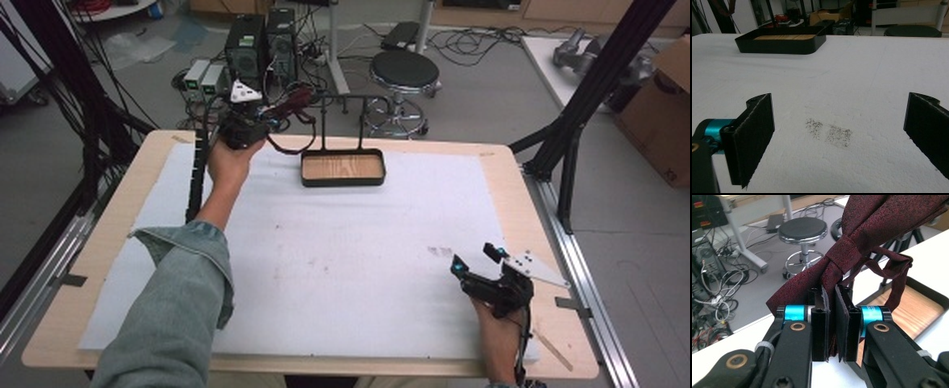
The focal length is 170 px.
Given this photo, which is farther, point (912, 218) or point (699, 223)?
point (699, 223)

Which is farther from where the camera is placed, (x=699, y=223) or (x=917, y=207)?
(x=699, y=223)

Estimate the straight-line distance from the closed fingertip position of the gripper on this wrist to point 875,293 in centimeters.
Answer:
23.3

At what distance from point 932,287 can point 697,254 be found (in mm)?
1461

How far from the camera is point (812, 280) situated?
110 mm

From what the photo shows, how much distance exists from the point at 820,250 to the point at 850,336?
64.24 inches

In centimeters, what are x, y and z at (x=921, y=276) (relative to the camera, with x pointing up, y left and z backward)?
(3.3, -22.1, -39.4)

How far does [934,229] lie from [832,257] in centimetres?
219.6

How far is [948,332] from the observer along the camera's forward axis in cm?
29.1

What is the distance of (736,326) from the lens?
3.606 feet

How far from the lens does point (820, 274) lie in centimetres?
10.9

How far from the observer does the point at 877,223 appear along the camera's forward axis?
0.308 feet

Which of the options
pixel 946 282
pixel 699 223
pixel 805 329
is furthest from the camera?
pixel 699 223

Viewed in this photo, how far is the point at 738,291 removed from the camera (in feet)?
4.342

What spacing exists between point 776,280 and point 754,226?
119.8 cm

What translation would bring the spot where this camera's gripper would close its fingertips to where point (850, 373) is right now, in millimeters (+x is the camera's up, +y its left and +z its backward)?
(-111, -38, -136)

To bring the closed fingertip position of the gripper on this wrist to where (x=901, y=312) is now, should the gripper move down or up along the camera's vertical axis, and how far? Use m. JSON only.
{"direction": "down", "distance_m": 0.030}

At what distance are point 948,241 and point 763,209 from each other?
1.606 m

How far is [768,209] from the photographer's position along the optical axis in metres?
1.680

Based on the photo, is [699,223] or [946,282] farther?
[699,223]

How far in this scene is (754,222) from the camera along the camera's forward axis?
7.480 ft

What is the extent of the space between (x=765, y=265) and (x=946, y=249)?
4.142ft

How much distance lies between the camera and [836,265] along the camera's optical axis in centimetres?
10.4

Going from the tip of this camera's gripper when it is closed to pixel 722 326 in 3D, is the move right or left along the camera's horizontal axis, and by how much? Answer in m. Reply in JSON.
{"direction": "left", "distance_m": 0.645}

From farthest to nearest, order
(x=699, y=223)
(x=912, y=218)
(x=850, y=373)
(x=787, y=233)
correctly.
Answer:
(x=699, y=223)
(x=787, y=233)
(x=850, y=373)
(x=912, y=218)

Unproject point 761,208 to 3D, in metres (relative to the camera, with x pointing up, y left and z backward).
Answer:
(0.798, 0.568, -1.627)

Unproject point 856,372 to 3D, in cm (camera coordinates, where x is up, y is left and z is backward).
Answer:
(-11.1, -5.0, -24.2)
